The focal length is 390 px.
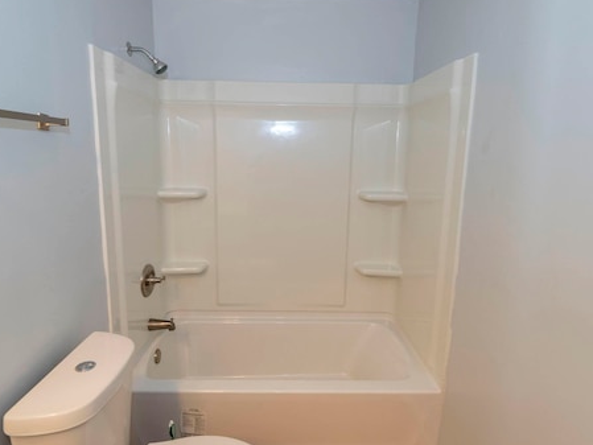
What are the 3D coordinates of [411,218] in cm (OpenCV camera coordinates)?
(60, -2, 203)

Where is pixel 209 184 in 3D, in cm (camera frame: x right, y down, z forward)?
(-48, -21, 217)

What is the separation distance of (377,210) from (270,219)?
61 centimetres

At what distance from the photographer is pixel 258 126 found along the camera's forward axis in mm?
2127

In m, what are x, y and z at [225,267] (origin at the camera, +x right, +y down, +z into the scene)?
(-0.41, 0.26, 2.26)

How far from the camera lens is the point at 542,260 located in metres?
1.04

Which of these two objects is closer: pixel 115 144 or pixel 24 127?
pixel 24 127

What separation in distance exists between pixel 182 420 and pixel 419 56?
2080 millimetres

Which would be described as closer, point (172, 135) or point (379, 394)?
point (379, 394)

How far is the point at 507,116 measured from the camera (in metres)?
1.21

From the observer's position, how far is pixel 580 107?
910 mm

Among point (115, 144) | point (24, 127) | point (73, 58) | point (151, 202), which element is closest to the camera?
point (24, 127)

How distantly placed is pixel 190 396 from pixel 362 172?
1410 millimetres

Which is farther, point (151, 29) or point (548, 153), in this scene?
point (151, 29)

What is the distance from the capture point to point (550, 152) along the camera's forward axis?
102cm

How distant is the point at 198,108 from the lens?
6.88 ft

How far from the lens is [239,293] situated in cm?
229

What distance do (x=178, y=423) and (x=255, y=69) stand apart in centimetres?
176

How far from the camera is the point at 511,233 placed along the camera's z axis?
118cm

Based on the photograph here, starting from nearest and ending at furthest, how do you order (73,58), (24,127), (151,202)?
(24,127), (73,58), (151,202)

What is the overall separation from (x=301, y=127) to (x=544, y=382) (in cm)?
158

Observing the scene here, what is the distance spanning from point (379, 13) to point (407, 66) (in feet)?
1.02

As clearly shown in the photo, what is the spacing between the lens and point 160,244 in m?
2.14
